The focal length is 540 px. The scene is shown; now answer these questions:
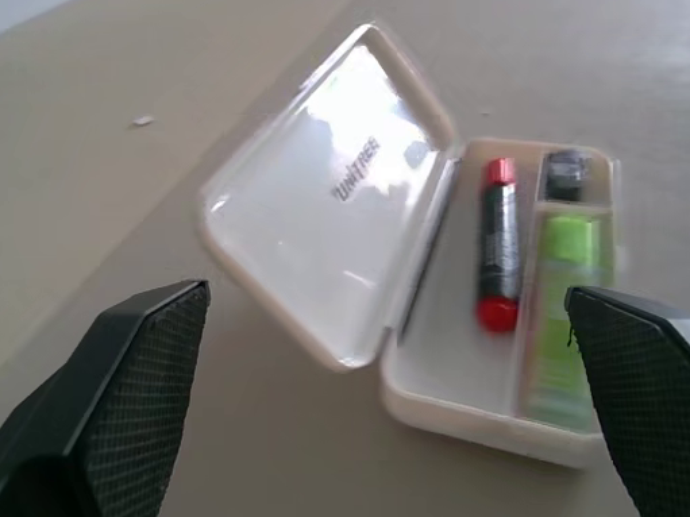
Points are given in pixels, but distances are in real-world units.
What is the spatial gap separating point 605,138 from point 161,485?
33.8 cm

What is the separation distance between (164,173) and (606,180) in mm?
266

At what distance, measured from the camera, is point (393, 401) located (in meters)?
0.18

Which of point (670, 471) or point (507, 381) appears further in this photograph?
point (507, 381)

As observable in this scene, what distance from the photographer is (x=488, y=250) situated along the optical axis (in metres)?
0.23

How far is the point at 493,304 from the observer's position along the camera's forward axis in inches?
8.29

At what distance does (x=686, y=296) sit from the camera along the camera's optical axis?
0.720ft

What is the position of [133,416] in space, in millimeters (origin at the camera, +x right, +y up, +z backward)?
(-27, -20, -68)

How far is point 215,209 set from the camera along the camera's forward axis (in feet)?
0.56

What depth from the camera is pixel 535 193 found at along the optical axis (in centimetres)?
27.5

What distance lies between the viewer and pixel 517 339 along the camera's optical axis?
0.20m

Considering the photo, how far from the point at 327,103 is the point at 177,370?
0.18m

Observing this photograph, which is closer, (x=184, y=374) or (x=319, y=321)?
(x=184, y=374)

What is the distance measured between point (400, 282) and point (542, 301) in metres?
0.06

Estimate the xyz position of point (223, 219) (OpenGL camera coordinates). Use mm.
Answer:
(-39, 12, -171)

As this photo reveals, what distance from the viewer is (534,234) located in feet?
0.81

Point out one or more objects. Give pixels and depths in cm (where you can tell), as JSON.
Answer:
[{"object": "case", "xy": [312, 213], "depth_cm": 20.5}, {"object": "green marker", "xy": [562, 312]}, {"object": "red marker", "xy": [500, 242], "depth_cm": 23.4}]

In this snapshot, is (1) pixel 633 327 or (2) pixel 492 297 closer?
(1) pixel 633 327
